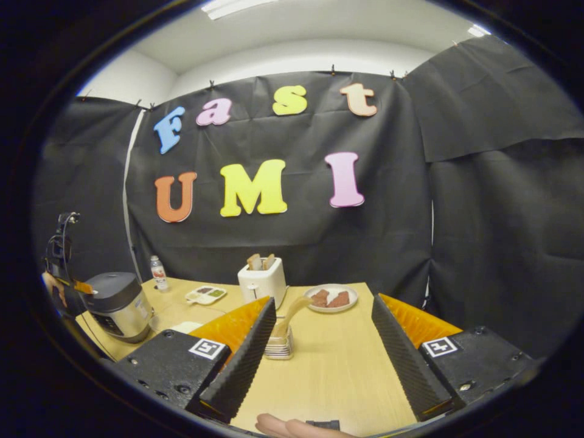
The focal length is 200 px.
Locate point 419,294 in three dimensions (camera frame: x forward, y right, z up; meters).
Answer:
(0.870, 0.722, -0.506)

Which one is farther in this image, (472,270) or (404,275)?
(404,275)

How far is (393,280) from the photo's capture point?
0.878 m

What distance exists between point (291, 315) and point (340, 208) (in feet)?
2.128

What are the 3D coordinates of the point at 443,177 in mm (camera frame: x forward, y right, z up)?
(719, 730, 238)

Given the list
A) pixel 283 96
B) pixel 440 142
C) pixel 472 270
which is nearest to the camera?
pixel 472 270

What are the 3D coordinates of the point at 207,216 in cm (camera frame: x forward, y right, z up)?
(99.5, -46.3, 1.4)

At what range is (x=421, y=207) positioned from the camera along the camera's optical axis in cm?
83.9

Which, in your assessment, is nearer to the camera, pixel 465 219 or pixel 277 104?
pixel 465 219

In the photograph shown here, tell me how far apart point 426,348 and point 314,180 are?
93.1 cm

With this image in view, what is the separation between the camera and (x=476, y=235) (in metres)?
0.537

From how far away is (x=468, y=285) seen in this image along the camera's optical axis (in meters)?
0.552

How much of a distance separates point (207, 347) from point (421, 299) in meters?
1.229

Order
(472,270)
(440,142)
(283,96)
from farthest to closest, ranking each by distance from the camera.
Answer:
1. (283,96)
2. (440,142)
3. (472,270)

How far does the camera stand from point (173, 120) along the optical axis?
3.367 ft

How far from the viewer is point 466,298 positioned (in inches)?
21.41

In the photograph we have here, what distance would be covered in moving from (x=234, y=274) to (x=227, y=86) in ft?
4.548

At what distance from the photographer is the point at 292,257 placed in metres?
0.942

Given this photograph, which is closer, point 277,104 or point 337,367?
point 337,367

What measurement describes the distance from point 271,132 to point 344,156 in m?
0.432

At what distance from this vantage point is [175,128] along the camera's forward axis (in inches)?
40.28

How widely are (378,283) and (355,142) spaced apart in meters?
0.848

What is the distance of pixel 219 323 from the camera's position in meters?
0.102
